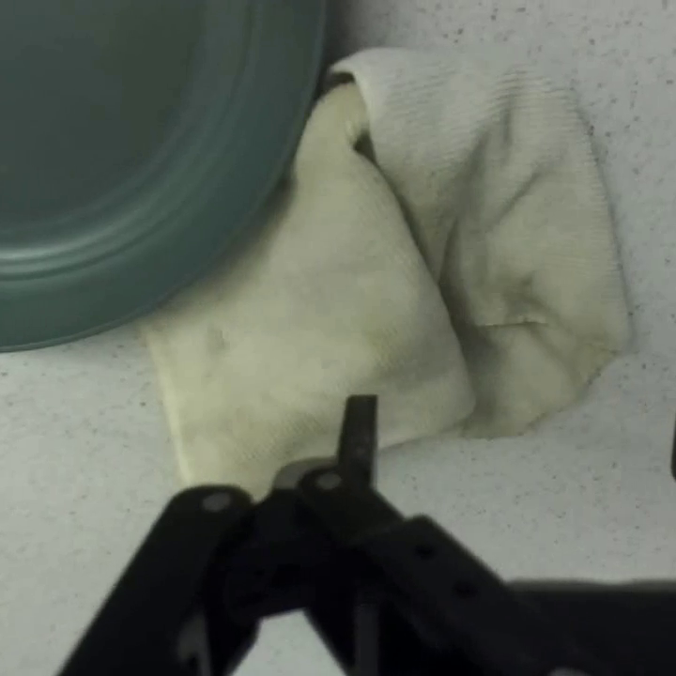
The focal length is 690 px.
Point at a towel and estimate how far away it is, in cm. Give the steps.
Position in the image: (417, 289)
Opposite edges: (160, 309), (606, 202)
Span in pixels = sqrt((606 - 160)**2 + (309 - 202)**2) = 459 px
True span ~ 16.4 cm
Depth = focal length * true span / span in pixels = 690 * 16.4 / 459 = 24.7 cm
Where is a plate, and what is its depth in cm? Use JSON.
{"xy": [41, 142], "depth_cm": 23.1}
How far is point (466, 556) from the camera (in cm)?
9.4
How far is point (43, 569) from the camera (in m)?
0.339
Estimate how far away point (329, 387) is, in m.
0.237
